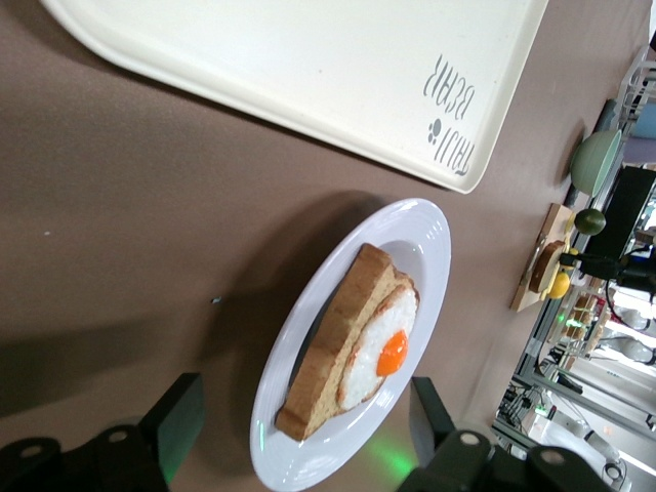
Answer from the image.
Does the direction the gripper faces take it within 3.6 centimeters of the plate near column 309, row 455? Write 1 for yes and 0 for no. -> 0
How far forward must the end effector still travel before its fingertips come level with the plate near column 309, row 455? Roughly is fine. -> 10 centimeters.
